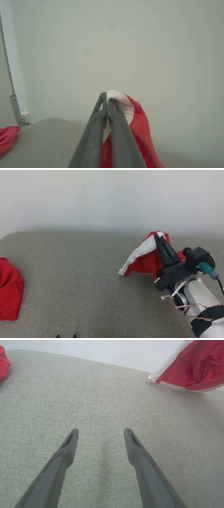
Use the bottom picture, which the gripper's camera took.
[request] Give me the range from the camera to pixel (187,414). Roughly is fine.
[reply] 0.27 m
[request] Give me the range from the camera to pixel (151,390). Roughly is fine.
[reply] 0.30 m
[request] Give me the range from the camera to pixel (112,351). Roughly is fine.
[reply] 0.59 m
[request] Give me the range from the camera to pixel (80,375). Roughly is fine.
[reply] 0.27 m
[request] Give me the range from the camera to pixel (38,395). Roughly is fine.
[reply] 0.19 m
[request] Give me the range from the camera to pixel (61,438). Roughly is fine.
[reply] 0.15 m
